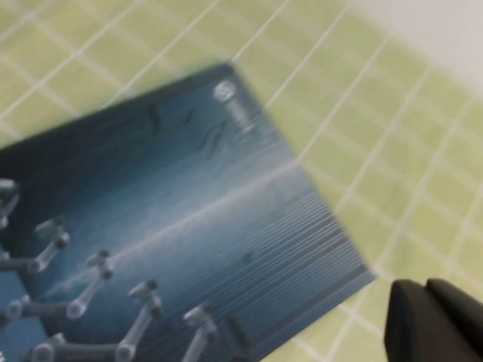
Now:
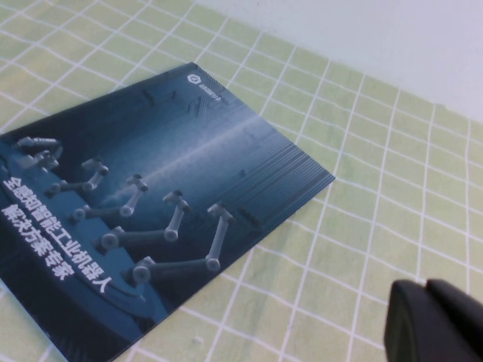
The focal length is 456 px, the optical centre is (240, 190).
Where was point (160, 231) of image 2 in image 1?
[112, 345]
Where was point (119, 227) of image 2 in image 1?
[60, 334]
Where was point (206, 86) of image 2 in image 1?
[239, 103]
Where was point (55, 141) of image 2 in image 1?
[12, 185]
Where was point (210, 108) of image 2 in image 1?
[233, 145]
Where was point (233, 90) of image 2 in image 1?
[275, 112]
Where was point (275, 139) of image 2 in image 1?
[309, 202]
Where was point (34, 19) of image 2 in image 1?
out of view
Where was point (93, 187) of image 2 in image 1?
[40, 267]
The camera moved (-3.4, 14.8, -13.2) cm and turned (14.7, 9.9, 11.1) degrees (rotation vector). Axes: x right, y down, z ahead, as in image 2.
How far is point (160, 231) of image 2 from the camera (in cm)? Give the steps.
In image 1: (112, 345)
Lens distortion: small
Corrected for the turn = (112, 345) rotated by (-14.7, -9.9, -11.1) degrees = (48, 545)
Parallax in y = 545 - 231 = 314 px
Pixels from centre = 545 - 190 = 355 px
Depth = (focal length * move down - pixels from centre * move ahead) / parallax = (456 * 14.8 - 355 * (-13.2)) / 314 = (6748.8 - (-4686)) / 314 = 11434.8 / 314 = 36.4 cm
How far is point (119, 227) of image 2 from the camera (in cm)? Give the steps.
In image 1: (60, 334)
Lens distortion: small
Corrected for the turn = (60, 334) rotated by (-14.7, -9.9, -11.1) degrees = (-21, 550)
Parallax in y = 550 - 227 = 323 px
Pixels from centre = 550 - 190 = 360 px
Depth = (focal length * move down - pixels from centre * move ahead) / parallax = (456 * 14.8 - 360 * (-13.2)) / 323 = (6748.8 - (-4752)) / 323 = 11500.8 / 323 = 35.6 cm
